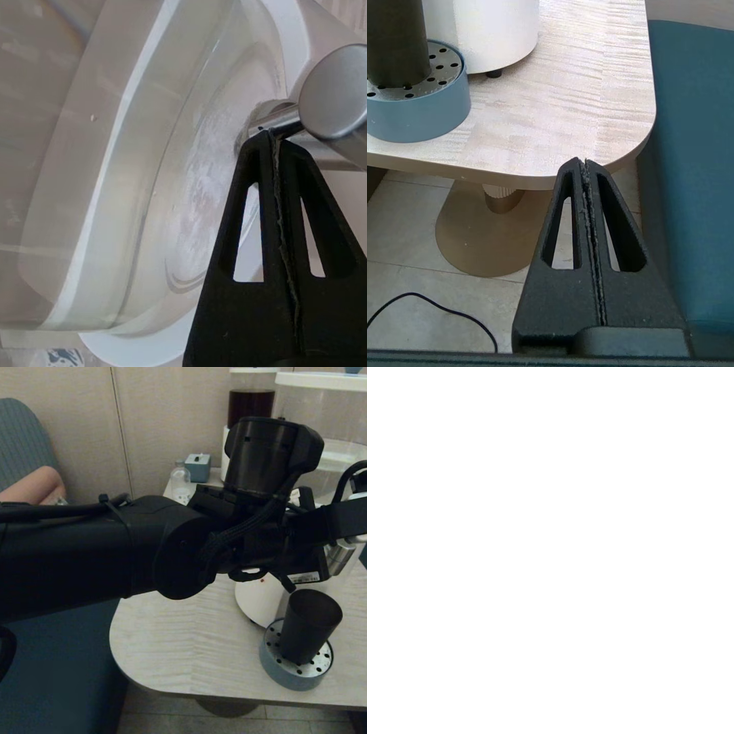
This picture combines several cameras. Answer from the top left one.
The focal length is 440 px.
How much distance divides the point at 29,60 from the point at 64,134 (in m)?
0.025

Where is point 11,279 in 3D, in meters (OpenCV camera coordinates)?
(-0.058, 0.033, 0.160)

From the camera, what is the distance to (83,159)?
0.154 meters

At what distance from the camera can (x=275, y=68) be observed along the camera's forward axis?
0.169 metres

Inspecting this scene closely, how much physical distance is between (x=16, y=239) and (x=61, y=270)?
21mm

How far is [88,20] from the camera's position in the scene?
143mm

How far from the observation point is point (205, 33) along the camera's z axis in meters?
0.165

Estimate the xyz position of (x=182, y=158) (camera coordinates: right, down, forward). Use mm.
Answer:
(0, -10, 168)

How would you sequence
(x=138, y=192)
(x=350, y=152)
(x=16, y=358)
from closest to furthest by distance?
1. (x=350, y=152)
2. (x=138, y=192)
3. (x=16, y=358)

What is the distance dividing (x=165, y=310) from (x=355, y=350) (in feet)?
0.384

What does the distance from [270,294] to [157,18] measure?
109 millimetres

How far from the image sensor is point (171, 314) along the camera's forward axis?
17.9cm

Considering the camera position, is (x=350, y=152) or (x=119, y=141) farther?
(x=119, y=141)

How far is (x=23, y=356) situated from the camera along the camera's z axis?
0.641 m

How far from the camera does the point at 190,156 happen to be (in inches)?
6.62

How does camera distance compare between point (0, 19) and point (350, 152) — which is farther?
point (0, 19)

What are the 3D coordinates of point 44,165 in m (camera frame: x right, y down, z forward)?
(-0.045, -0.006, 0.149)

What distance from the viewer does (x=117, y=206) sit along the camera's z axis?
16.4 centimetres

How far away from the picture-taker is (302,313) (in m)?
0.079

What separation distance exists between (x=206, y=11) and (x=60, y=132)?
71 mm

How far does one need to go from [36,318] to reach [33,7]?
0.111 m

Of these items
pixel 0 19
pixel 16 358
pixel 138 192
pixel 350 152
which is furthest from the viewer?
pixel 16 358
